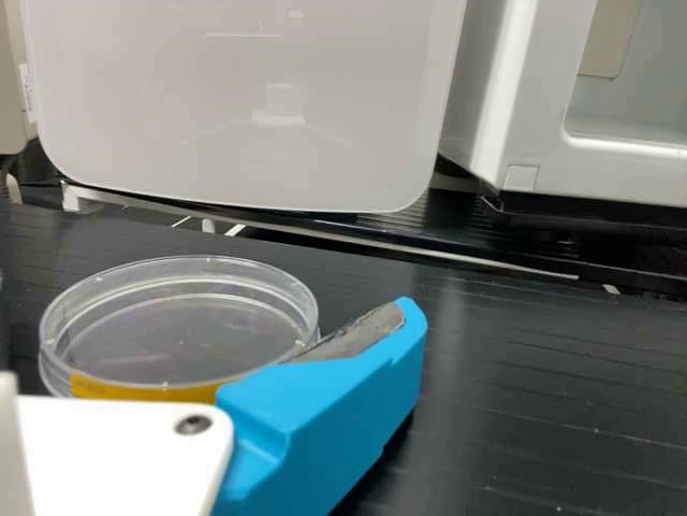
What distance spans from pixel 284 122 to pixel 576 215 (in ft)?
0.667

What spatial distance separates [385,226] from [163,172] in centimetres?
16.8

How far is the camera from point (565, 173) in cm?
30.6

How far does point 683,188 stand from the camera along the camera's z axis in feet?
1.004

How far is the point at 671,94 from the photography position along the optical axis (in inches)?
20.83

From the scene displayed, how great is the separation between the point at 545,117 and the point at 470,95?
7.3 cm

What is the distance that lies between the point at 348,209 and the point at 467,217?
3.82 inches

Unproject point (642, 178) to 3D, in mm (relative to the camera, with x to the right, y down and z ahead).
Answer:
(187, -49, 305)

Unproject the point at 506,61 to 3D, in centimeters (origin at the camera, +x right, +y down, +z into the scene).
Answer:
(9.9, -11.9, 29.7)

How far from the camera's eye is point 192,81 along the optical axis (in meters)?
0.328

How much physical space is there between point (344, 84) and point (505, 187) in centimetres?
12.4

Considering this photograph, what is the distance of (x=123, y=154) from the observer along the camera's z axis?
1.166ft

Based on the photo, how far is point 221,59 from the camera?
1.049ft

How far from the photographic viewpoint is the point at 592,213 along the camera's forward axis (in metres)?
0.317

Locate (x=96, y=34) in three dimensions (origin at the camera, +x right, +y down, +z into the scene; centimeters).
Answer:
(-16.5, -14.8, 32.5)

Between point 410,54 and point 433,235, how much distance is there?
0.123 m

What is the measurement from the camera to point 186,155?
34.9 centimetres

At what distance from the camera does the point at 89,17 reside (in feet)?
1.053
